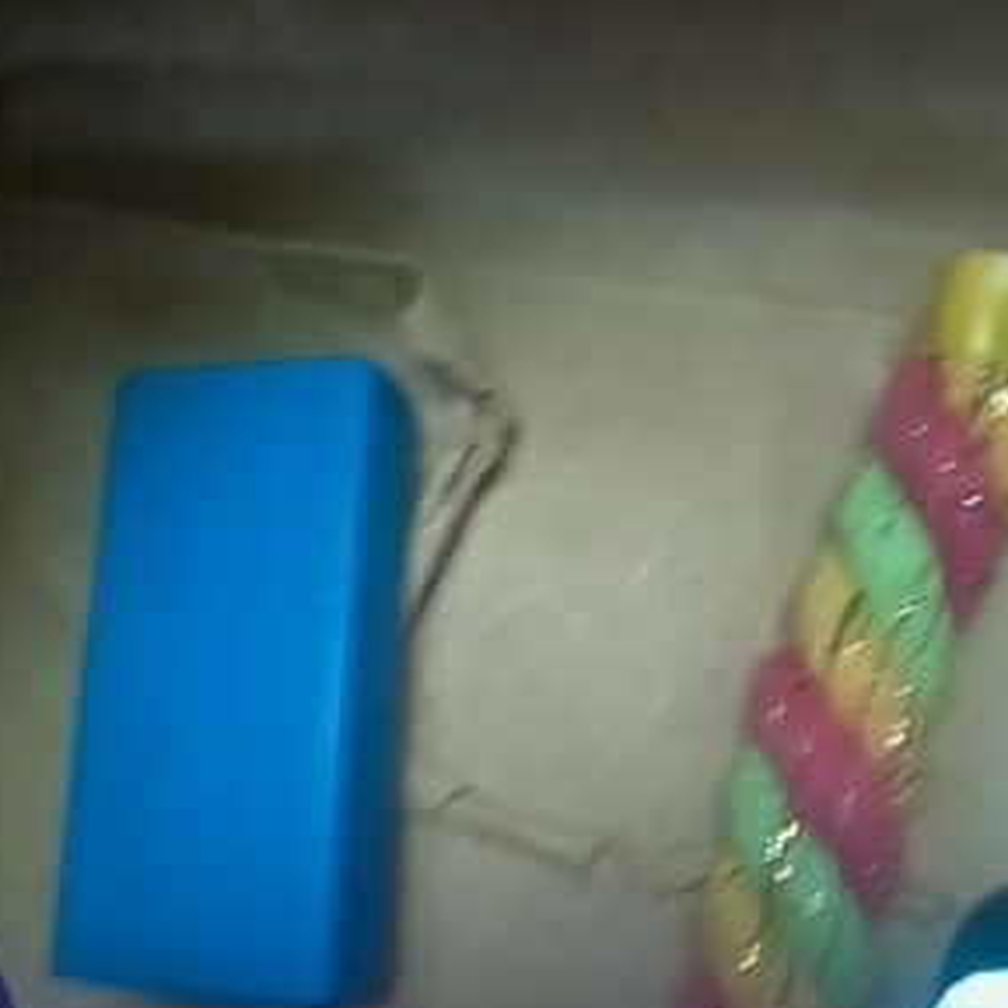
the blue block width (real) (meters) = 0.031
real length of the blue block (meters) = 0.061
